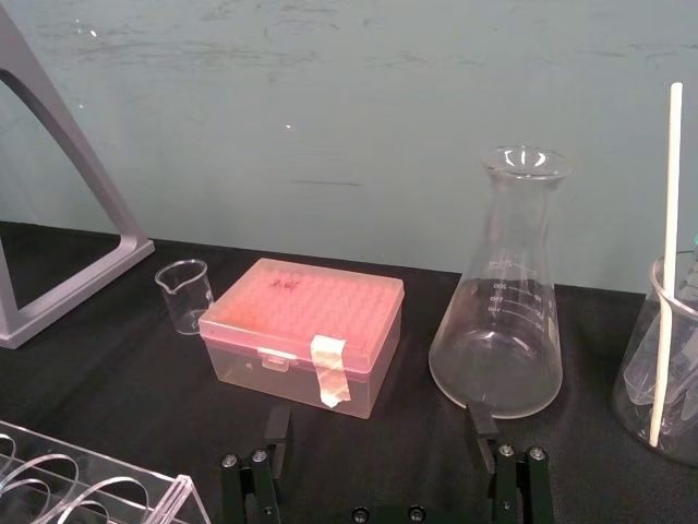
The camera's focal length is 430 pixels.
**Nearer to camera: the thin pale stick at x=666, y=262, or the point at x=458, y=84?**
The closer one is the thin pale stick at x=666, y=262.

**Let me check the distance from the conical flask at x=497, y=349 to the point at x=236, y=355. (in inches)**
Looks like 6.4in.

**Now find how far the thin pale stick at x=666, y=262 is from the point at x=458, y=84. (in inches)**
They're about 15.5in apart.

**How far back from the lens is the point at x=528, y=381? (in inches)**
Its depth is about 10.4in.

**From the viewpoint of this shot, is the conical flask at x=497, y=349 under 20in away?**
yes

